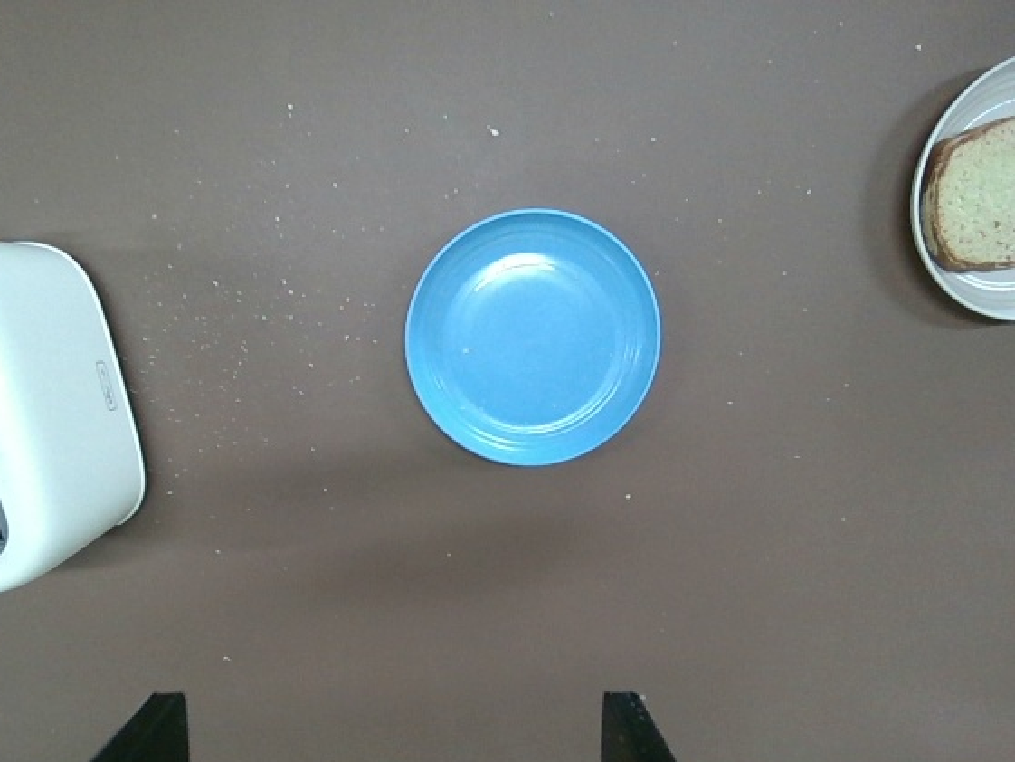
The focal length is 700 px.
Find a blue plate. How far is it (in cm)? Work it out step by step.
Position in the image: (534, 317)
Edge pixels: (532, 210), (532, 464)
Span in pixels = 464 - 210 = 254 px
True span ≈ 19.5 cm
Distance = focal length · true span / span in pixels = 700 · 19.5 / 254 = 53.7 cm
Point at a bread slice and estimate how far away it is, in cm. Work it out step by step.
Position in the image: (968, 198)
Edge pixels: (968, 131), (968, 270)
Span in pixels = 270 - 131 = 139 px
True span ≈ 10.3 cm
Distance = focal length · true span / span in pixels = 700 · 10.3 / 139 = 51.9 cm
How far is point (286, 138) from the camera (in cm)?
53.0
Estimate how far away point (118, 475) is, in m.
0.525
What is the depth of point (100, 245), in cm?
54.3
